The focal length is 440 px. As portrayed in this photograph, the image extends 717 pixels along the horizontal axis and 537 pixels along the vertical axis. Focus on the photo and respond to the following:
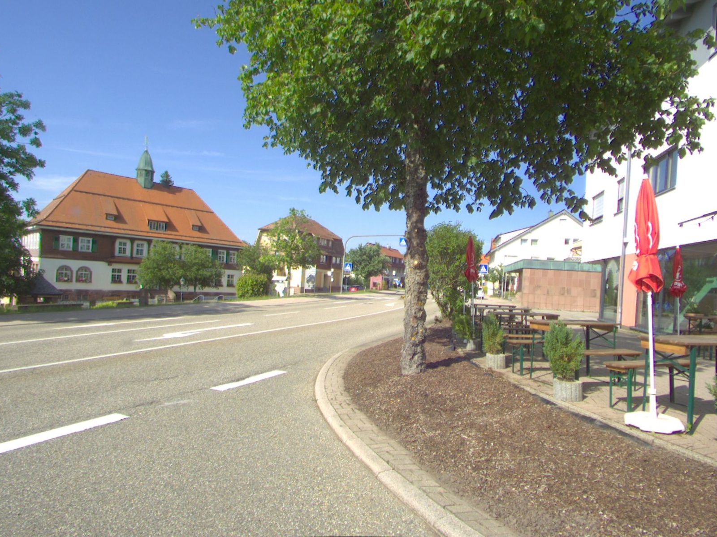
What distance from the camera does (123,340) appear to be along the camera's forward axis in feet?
33.9

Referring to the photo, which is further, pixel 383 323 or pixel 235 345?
pixel 383 323

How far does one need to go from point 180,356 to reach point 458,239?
10.7 meters

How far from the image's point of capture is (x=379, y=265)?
54.4m

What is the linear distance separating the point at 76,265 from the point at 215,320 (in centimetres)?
4909

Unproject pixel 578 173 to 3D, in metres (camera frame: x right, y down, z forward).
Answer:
(3.69, -1.53, 7.50)

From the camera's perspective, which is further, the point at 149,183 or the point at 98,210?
the point at 149,183

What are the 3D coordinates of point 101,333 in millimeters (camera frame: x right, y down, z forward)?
(-6687, 1623, 11264)

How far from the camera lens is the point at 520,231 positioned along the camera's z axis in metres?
67.3

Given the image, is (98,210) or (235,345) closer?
(235,345)

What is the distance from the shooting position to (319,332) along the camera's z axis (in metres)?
13.3

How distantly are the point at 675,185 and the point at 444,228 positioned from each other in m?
7.83

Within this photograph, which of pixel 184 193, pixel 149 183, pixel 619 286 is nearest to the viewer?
pixel 619 286

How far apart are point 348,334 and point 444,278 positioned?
4.78 metres

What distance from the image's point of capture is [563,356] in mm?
4851

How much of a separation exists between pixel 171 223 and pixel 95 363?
61.3 meters

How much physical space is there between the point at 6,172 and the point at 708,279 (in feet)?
189

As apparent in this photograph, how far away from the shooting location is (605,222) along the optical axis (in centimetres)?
1871

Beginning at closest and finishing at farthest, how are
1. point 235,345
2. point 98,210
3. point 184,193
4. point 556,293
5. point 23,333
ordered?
point 235,345, point 23,333, point 556,293, point 98,210, point 184,193

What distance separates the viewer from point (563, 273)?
105ft

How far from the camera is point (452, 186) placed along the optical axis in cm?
823

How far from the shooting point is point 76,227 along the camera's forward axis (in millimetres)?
53444

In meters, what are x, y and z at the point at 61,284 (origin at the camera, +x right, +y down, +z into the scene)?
(-36.47, 1.92, 53.12)
